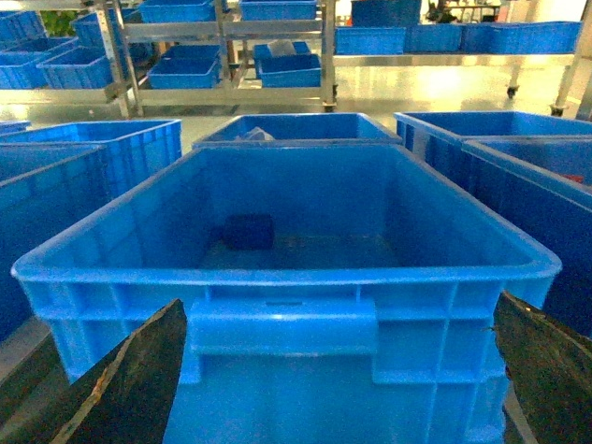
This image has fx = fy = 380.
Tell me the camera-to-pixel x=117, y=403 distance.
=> 7.2 centimetres
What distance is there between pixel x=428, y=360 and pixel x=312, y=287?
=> 8.7 centimetres
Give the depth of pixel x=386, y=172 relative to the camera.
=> 58.6 centimetres
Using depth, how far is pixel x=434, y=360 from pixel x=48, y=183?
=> 50.0 centimetres
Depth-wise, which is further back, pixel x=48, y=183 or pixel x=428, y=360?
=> pixel x=48, y=183
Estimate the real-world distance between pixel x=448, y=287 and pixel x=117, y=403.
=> 17.3 centimetres
